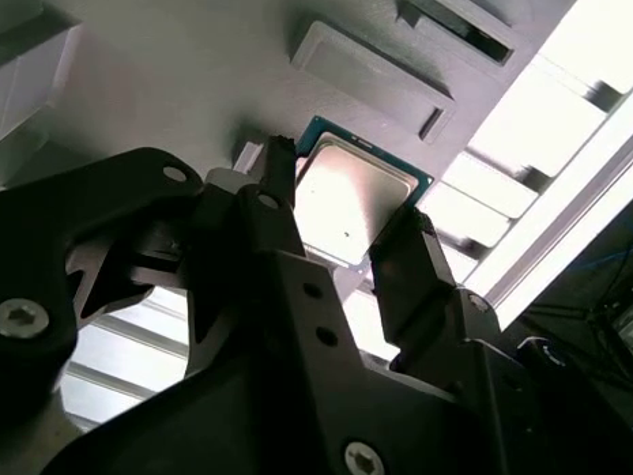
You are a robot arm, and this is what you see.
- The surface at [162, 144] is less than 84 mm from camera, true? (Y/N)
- N
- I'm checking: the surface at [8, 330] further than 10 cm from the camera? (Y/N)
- N
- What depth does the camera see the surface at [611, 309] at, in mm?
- I'd estimate 1256 mm.
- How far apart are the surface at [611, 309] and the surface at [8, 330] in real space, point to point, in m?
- Estimated: 1.401 m.
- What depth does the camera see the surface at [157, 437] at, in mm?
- 62 mm, roughly.
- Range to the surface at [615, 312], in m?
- About 1.270 m from the camera.
